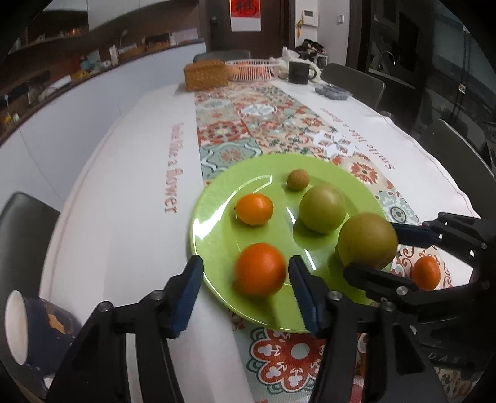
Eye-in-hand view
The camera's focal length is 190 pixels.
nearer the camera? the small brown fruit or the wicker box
The small brown fruit
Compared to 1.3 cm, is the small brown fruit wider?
Yes
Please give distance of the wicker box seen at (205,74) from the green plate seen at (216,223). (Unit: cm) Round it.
62 cm
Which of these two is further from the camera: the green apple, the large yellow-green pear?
The green apple
